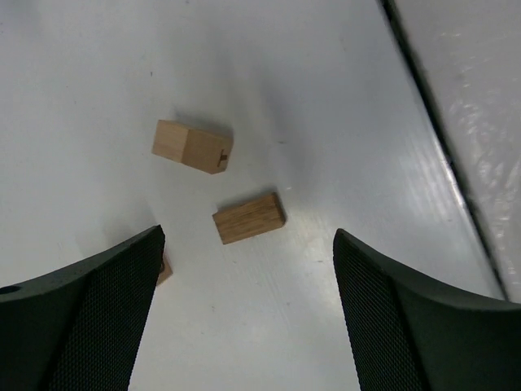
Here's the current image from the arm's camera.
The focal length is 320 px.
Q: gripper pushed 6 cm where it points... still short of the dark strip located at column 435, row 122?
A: yes
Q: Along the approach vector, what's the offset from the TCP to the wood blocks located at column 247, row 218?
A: Estimated 8.1 cm.
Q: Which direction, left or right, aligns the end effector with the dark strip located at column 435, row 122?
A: Right!
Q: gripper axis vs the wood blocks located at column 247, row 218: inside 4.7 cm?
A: no
